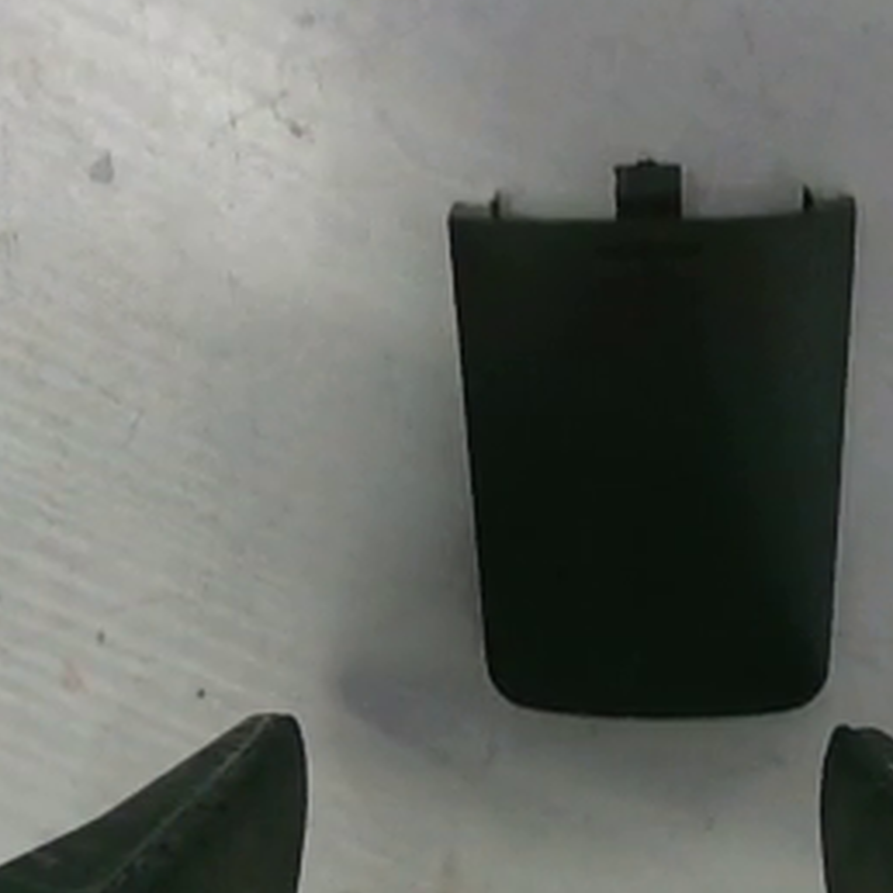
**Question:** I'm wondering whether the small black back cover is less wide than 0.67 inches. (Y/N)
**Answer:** N.

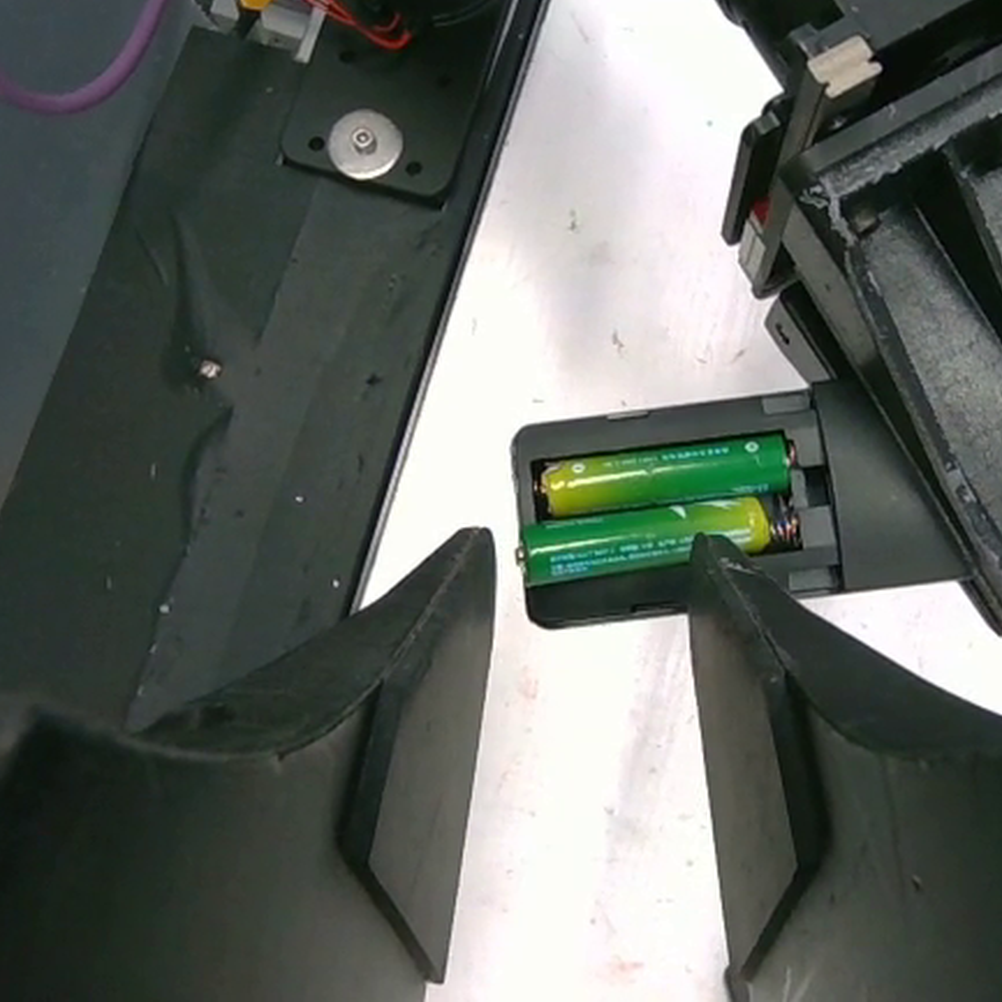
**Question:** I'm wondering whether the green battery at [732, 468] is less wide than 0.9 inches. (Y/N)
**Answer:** Y.

